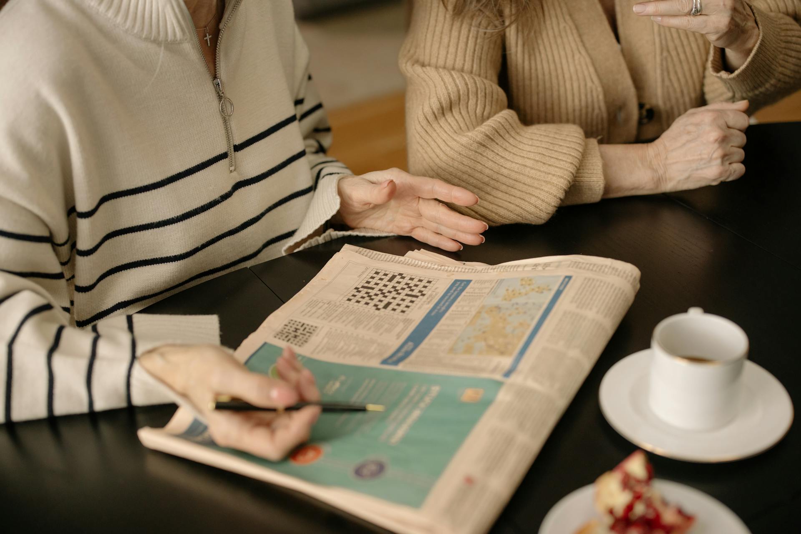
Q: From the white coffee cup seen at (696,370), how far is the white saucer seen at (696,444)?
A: Around 0.058 m.
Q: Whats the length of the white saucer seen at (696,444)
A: Around 0.142 m.
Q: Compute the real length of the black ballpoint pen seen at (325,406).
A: Around 0.134 m.
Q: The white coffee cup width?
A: Around 0.066 m.
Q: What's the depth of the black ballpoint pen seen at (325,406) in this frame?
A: Around 0.799 m.
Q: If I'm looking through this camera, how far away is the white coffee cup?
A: Around 0.732 m.
